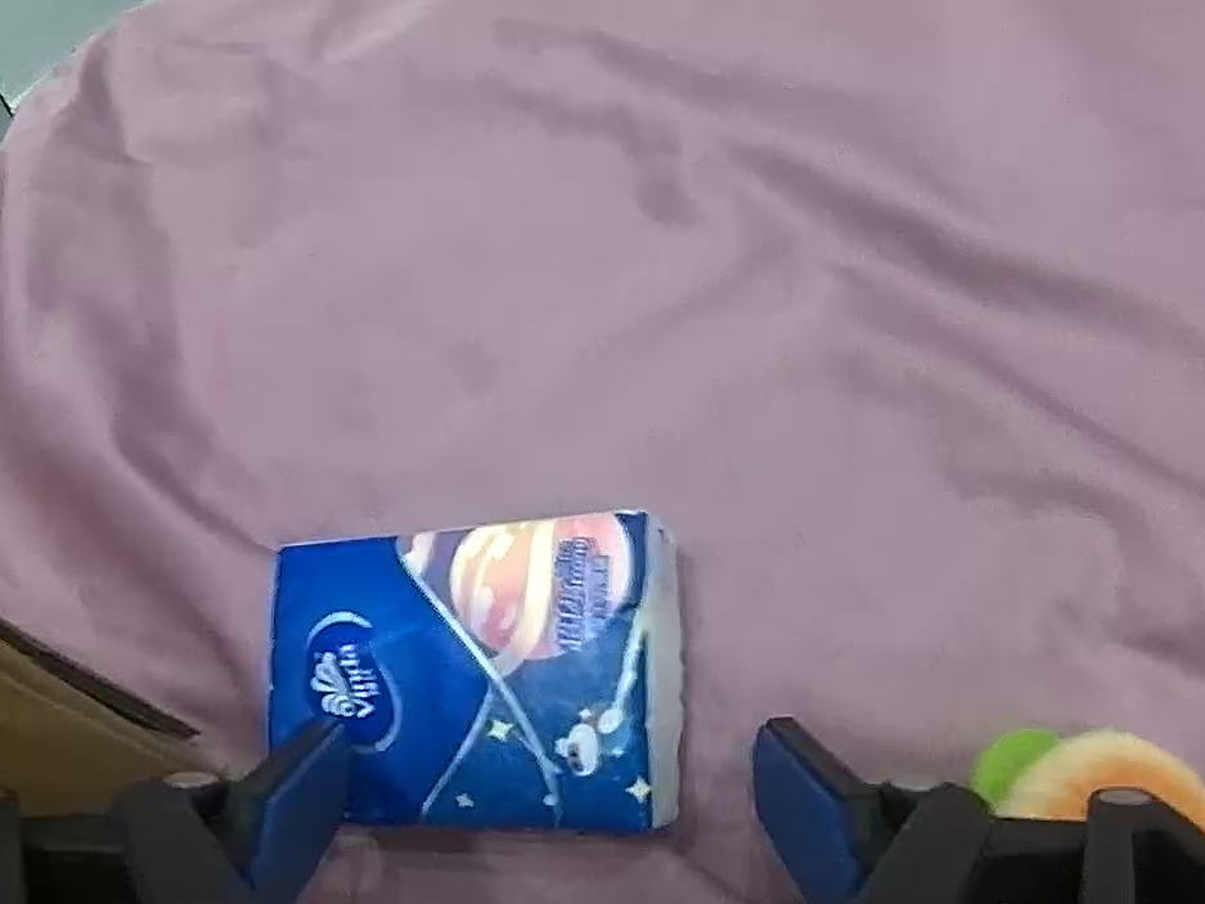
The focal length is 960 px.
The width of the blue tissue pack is 6.8cm.
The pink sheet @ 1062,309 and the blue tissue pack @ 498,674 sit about 13.6cm from each other.
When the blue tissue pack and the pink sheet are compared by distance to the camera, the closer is the blue tissue pack.
